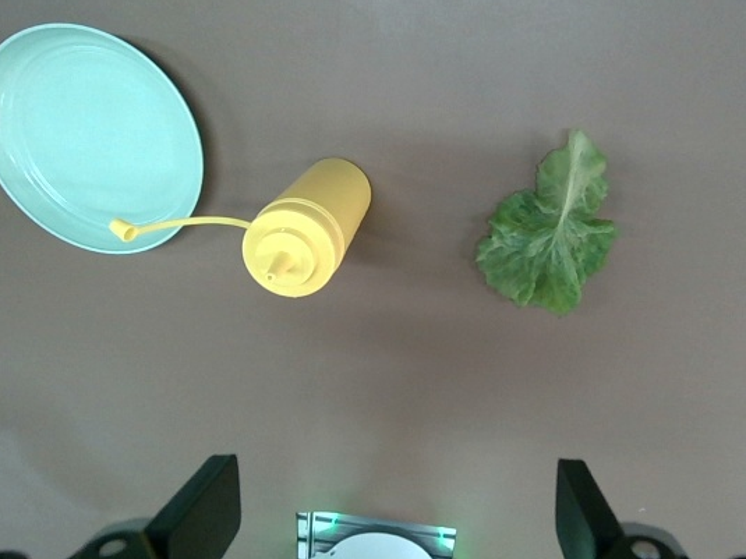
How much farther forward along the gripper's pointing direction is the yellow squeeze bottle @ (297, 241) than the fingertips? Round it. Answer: Close to 18 centimeters.
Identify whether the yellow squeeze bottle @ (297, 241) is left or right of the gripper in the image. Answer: Left, no doubt.
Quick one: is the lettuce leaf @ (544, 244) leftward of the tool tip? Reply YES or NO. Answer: NO
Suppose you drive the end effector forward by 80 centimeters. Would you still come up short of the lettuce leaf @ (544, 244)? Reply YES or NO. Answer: NO
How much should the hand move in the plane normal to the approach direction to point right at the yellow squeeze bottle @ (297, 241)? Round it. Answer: It's 8 centimeters to the left and 6 centimeters up in the gripper's frame.
